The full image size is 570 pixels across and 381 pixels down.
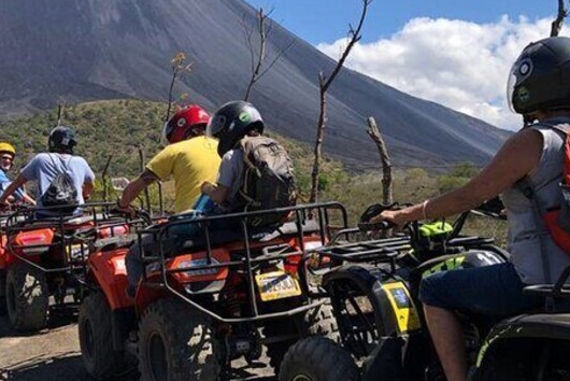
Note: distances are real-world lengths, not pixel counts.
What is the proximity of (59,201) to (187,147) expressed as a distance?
3212 mm

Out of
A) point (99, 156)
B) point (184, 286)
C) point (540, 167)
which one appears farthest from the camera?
point (99, 156)

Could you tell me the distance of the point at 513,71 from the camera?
3217 mm

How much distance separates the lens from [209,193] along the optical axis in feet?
17.5

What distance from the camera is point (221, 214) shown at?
5.22 m

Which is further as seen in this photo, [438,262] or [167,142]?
[167,142]

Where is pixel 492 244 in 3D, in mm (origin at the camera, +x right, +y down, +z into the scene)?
(1163, 304, 4395)

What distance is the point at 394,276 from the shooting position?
4.02 metres

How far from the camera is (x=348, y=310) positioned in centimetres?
459

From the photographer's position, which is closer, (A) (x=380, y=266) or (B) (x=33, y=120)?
(A) (x=380, y=266)

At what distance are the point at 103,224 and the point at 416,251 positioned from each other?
16.5 ft

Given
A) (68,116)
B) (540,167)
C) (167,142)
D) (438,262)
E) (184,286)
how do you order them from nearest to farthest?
(540,167)
(438,262)
(184,286)
(167,142)
(68,116)

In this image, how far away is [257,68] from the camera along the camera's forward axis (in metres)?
15.3

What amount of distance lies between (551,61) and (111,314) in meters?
4.29

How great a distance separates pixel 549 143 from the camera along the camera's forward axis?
9.70ft

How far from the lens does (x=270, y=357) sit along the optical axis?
6282 mm

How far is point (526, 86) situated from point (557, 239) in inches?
25.2

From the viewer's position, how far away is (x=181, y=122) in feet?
20.4

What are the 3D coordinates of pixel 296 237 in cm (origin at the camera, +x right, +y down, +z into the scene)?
(8, 35, 577)

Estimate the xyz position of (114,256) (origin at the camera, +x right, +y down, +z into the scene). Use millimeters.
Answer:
(-1367, 530, 6183)

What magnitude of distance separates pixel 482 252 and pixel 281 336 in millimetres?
2002

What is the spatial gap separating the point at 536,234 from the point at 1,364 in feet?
18.6
